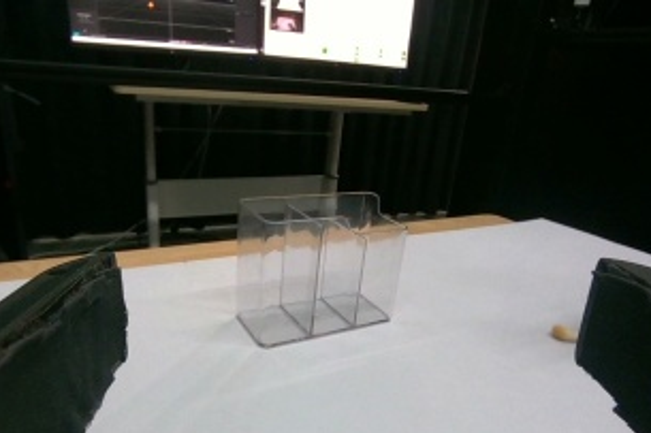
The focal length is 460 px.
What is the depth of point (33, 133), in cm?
188.6
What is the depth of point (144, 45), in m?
1.520
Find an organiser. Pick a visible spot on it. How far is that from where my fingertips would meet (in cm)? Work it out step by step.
Where the fingertips would meet: pixel (346, 287), depth: about 11.4 cm
Organiser: pixel (321, 248), depth: about 34.1 cm
Ahead = object depth - fingertip depth = 34.1 - 11.4 = 22.7 cm
Right of the fingertips: about 0.1 cm
Down from the fingertips: about -1.3 cm
Straight-line distance = sqrt(ahead^2 + right^2 + down^2) = sqrt(22.7^2 + 0.1^2 + (-1.3)^2) = 22.7 cm
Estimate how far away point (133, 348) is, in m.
0.341
